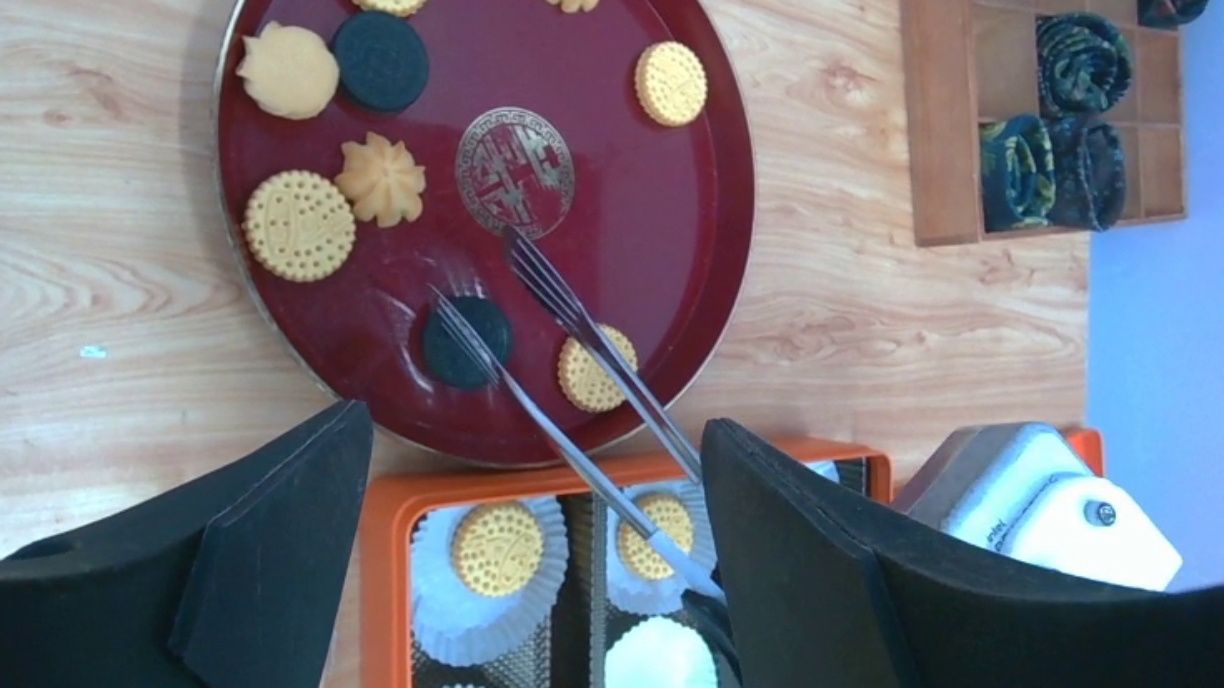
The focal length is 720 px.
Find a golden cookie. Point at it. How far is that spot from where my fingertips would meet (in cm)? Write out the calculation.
Where the fingertips would meet: pixel (532, 425), depth ≈ 14.9 cm
Golden cookie: pixel (300, 227), depth ≈ 31.8 cm
Ahead = object depth - fingertip depth = 31.8 - 14.9 = 16.9 cm
Right of the fingertips ≈ -10.4 cm
Down from the fingertips ≈ -6.6 cm
Total distance = sqrt(ahead^2 + right^2 + down^2) = sqrt(16.9^2 + (-10.4)^2 + (-6.6)^2) = 20.9 cm
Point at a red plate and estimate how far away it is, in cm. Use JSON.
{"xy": [643, 244], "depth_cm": 42.2}
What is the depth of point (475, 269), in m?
0.369
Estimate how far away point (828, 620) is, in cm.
8.3
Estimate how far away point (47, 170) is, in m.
0.284
